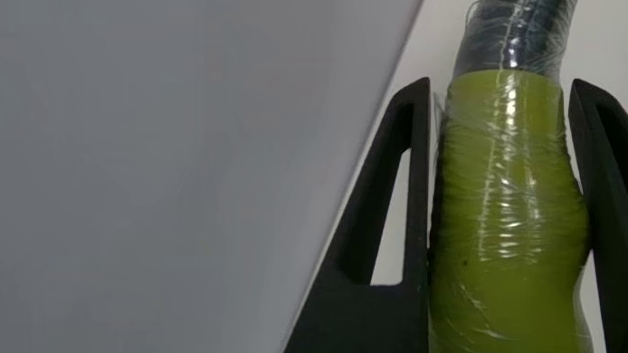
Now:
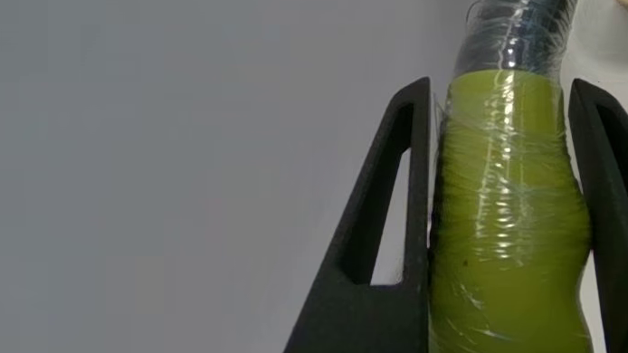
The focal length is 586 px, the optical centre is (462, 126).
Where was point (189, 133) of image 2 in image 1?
out of view
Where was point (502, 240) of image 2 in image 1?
moved
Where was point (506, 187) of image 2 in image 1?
moved
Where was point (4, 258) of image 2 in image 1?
out of view
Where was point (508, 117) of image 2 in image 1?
moved
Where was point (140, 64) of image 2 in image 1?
out of view
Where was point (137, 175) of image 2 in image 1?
out of view
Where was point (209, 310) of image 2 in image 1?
out of view
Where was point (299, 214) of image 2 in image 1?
out of view
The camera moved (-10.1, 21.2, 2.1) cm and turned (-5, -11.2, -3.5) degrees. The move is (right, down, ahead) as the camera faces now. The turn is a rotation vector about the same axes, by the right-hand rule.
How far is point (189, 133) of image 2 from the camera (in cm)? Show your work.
Match in image 1: out of view, so can't triangulate
Depth: about 21.9 cm
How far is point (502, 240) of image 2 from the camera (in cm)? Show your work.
Match in image 1: it moved, so can't triangulate
Depth: about 8.9 cm
